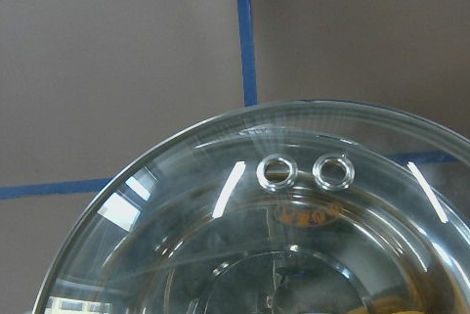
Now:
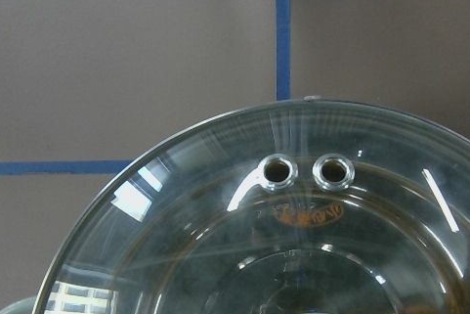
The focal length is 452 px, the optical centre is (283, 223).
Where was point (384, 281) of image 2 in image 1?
[350, 275]
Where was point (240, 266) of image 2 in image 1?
[217, 272]
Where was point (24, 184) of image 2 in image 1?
[17, 206]
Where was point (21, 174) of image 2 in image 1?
[13, 197]
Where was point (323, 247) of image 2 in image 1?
[291, 248]
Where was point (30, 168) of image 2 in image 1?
[22, 191]
